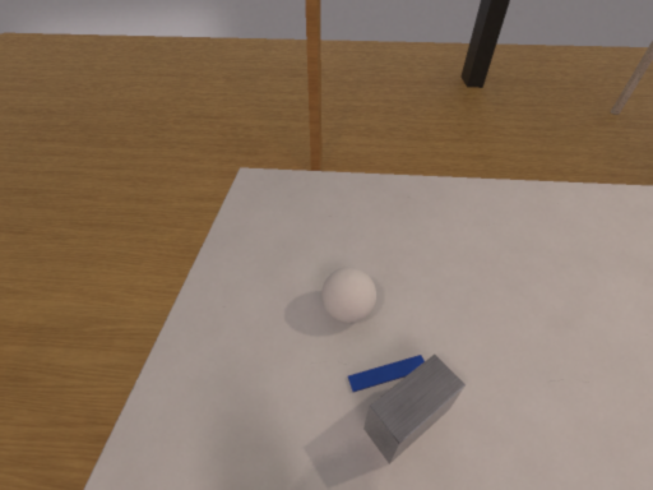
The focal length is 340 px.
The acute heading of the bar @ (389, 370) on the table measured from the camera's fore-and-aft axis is 73°.
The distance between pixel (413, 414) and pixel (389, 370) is 2.9 inches.
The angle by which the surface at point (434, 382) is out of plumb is 90°.
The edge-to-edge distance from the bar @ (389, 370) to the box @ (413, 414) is 0.3 inches.
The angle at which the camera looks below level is 44°.
